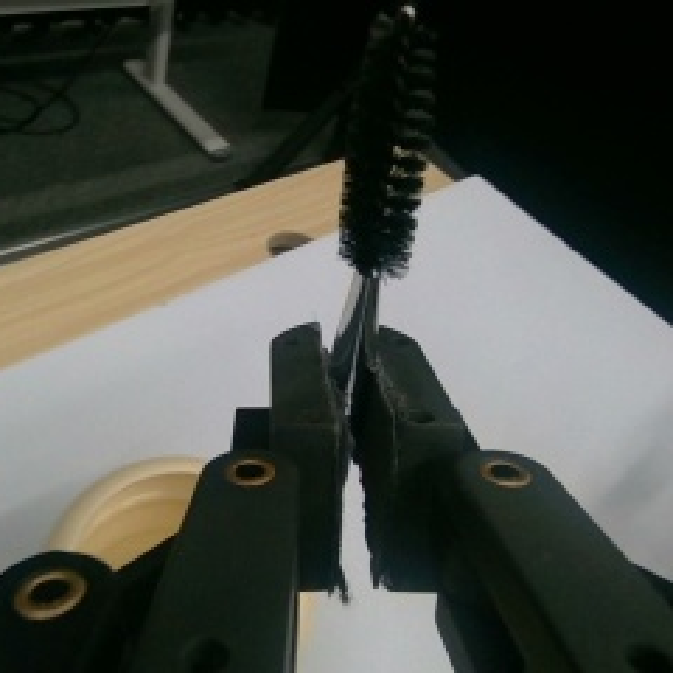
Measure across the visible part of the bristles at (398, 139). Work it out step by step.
Actual size ≈ 1.2 cm
Endpoints: (350, 132), (430, 145)
Apparent size = √((430 − 350)² + (145 − 132)²) = 81 px
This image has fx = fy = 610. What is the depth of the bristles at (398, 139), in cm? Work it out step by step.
Distance from the camera = focal length × actual size ÷ apparent size = 610 × 1.2 ÷ 81 = 9.0 cm
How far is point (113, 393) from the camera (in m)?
0.368
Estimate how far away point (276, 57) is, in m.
1.552
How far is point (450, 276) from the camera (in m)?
0.523
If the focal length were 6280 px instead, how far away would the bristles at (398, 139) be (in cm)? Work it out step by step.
Distance from the camera = focal length × actual size ÷ apparent size = 6280 × 1.2 ÷ 81 = 93.0 cm
